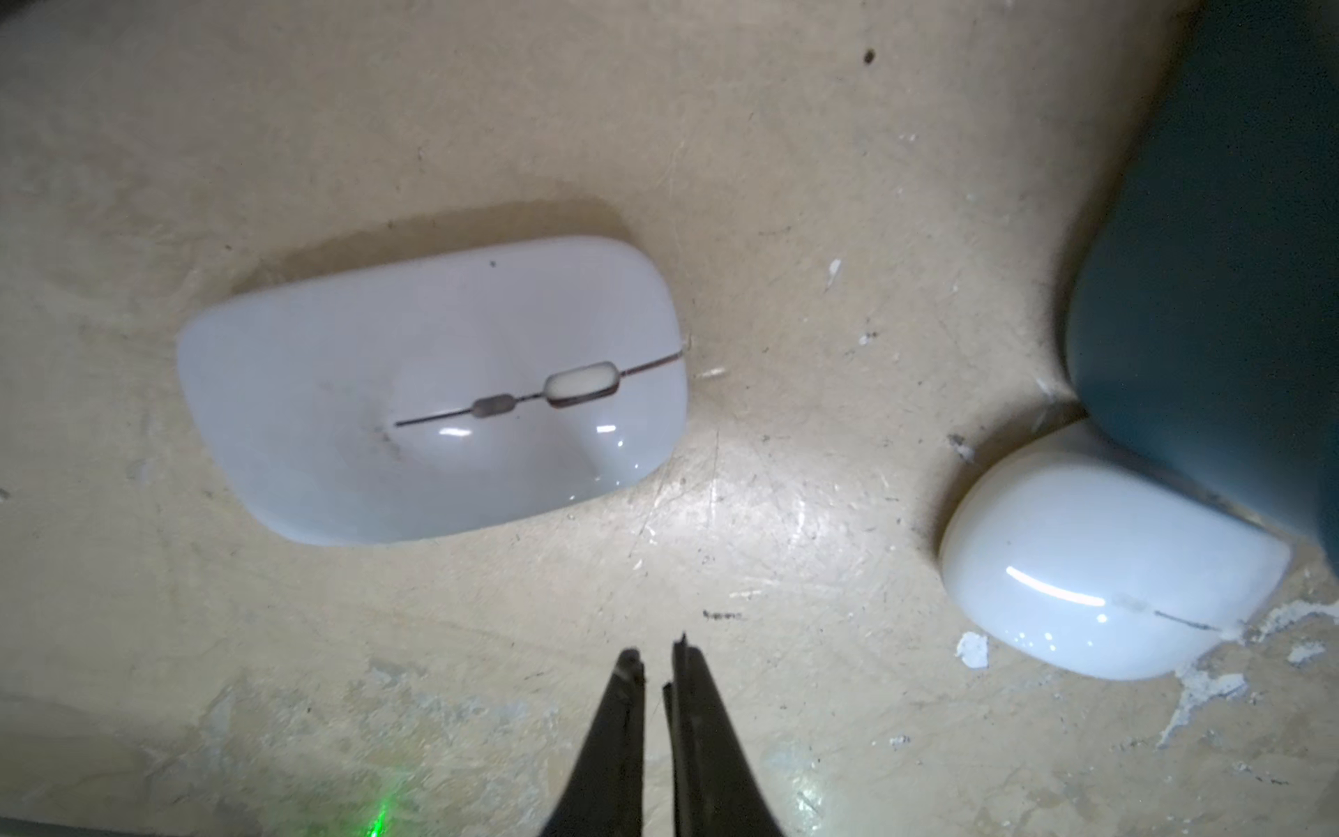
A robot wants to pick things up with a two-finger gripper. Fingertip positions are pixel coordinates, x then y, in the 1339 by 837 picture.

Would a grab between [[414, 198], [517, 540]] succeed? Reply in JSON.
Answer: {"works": true}

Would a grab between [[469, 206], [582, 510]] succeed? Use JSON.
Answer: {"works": true}

